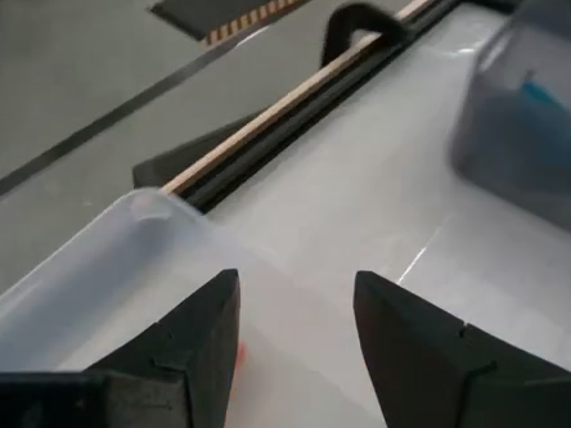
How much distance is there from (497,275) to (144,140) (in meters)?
1.452

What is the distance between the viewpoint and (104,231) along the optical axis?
198 millimetres

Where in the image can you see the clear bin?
(90, 301)

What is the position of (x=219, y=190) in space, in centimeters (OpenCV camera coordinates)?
(-4.6, -1.6, 28.6)

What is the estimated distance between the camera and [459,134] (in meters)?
0.295

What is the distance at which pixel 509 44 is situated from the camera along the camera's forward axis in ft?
1.074

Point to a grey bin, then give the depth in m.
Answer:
(566, 121), 0.242 m

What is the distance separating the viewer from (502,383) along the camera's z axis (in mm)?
54

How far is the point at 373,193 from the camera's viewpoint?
0.298 metres

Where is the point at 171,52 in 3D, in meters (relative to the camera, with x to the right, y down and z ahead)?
(-0.513, -0.728, 1.839)

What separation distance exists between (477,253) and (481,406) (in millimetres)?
234

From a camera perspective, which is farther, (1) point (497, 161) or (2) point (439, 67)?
(2) point (439, 67)

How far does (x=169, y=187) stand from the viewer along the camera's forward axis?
287 mm

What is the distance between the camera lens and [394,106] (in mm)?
356

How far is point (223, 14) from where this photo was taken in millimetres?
1980

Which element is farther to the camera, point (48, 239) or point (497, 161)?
point (48, 239)

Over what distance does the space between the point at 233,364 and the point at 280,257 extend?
171 mm

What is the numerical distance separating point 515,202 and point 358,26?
0.214 meters

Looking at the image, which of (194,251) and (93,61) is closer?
(194,251)
